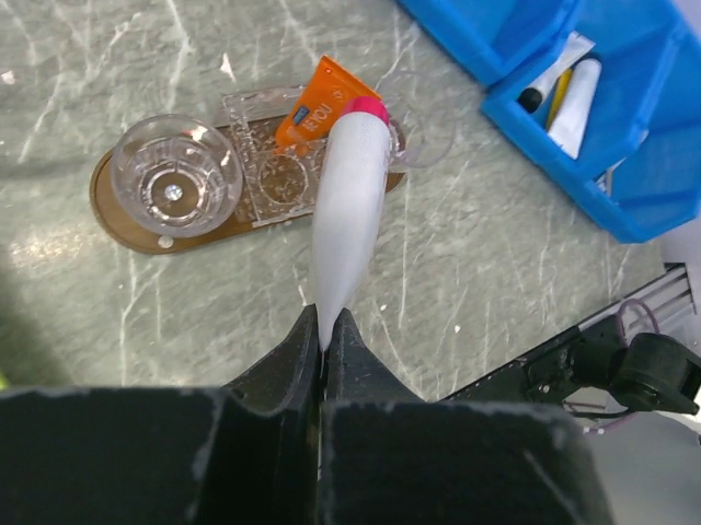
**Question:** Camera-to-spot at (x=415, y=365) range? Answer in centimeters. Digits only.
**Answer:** 50.1

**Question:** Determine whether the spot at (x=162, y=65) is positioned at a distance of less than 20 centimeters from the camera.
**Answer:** Nope.

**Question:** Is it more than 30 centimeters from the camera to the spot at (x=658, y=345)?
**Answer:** Yep.

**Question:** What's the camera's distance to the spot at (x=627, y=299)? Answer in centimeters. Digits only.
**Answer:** 65.6

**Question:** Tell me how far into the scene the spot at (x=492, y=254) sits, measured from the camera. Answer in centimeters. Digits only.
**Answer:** 54.8

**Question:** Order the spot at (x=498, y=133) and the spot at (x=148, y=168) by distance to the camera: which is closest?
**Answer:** spot at (x=148, y=168)

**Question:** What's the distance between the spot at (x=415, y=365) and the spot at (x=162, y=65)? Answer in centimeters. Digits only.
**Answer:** 40.7

